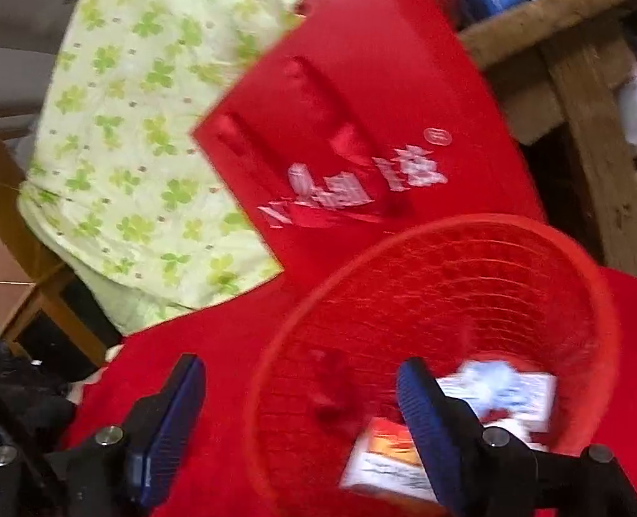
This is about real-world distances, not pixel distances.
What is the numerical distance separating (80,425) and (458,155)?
41.27 inches

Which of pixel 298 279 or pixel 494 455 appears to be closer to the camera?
pixel 494 455

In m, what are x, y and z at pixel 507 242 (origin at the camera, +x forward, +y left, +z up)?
(0.251, -0.135, 0.011)

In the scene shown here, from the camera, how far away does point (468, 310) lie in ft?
1.021

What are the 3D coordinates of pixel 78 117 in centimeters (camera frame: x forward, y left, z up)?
(107.4, 82.7, 49.5)

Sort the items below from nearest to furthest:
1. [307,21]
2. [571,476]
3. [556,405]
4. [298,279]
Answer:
[571,476]
[556,405]
[307,21]
[298,279]

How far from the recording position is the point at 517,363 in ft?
0.971

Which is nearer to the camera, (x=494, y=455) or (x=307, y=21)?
(x=494, y=455)

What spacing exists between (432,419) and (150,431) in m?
0.071

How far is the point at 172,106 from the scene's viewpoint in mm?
1065

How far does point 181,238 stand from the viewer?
3.758 feet

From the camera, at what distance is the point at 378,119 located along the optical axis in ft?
0.950

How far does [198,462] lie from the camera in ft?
1.512

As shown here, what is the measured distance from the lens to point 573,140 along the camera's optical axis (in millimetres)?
396

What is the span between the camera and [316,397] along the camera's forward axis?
289mm

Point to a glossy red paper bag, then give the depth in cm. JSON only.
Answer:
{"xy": [372, 168], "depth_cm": 31.7}

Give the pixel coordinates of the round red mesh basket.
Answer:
[452, 256]

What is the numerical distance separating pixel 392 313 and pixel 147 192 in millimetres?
1057

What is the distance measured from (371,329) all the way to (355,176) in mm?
136
